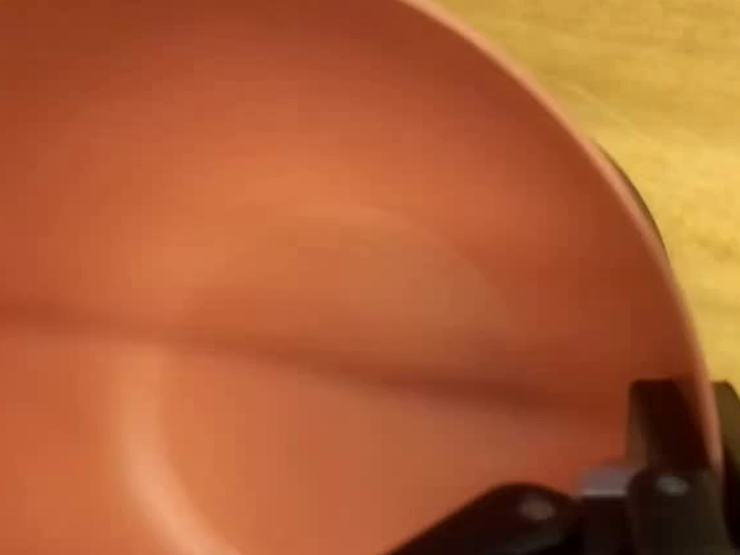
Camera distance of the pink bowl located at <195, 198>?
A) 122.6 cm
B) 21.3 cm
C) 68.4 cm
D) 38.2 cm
B)
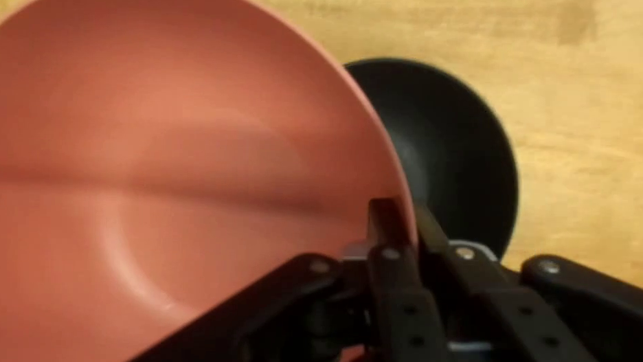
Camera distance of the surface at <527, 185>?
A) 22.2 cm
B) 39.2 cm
B)
